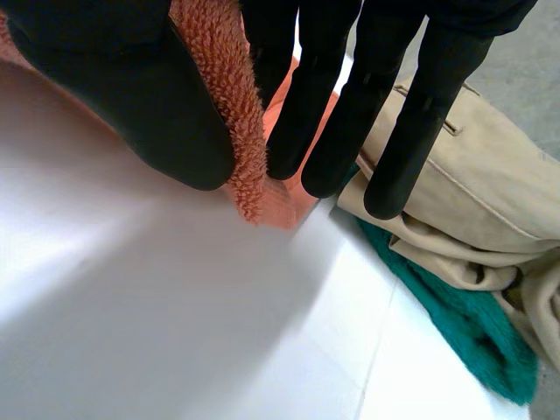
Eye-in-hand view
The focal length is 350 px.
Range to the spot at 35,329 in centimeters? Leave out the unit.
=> 11
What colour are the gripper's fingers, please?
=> They are black.
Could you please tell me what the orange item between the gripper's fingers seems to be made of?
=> It seems to be made of soft, fuzzy fabric.
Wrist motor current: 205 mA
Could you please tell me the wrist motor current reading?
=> 205 mA
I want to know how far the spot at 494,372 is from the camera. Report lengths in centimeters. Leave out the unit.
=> 22
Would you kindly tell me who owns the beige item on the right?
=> I'm sorry, but I can't tell from the photo who owns it.
